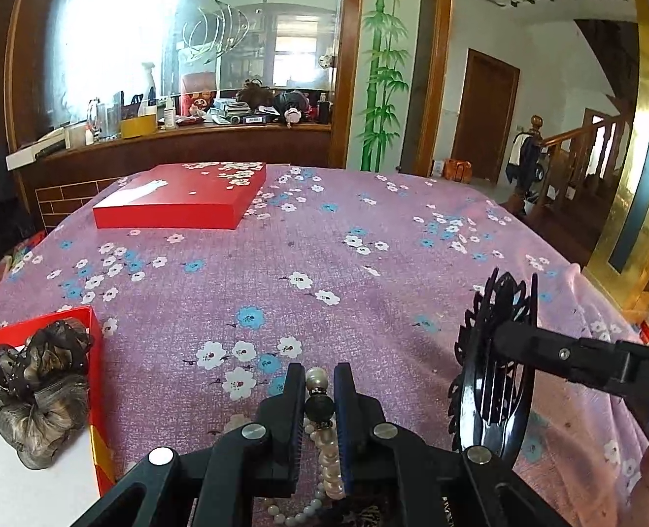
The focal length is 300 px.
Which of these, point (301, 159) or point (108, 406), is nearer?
point (108, 406)

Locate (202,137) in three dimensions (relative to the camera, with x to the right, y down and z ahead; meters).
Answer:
(-0.315, -0.338, 0.701)

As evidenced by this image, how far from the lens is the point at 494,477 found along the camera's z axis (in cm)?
5.0

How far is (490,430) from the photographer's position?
4.45 inches

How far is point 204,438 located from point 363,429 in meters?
0.123

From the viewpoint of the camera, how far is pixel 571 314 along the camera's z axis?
0.890 ft

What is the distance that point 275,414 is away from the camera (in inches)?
3.30

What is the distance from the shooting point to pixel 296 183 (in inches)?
22.19

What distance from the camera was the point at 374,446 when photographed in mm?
70

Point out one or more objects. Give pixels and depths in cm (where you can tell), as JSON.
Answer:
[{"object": "brown scrunchie", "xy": [39, 393]}, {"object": "pearl bracelet", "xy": [330, 462]}, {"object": "open red box", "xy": [98, 359], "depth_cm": 17.2}, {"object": "cluttered wooden counter", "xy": [185, 132], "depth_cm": 68.6}, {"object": "closed red box lid", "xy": [185, 199], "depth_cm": 37.9}]

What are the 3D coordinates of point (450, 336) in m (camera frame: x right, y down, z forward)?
(0.110, 0.062, 0.243)

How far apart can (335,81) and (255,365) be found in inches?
29.38

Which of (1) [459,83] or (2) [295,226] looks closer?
(2) [295,226]

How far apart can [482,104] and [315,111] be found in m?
4.220

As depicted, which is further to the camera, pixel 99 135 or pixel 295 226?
pixel 99 135

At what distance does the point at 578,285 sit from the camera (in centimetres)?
34.9

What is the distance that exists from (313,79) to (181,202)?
664 millimetres

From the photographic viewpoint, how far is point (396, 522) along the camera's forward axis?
0.149ft
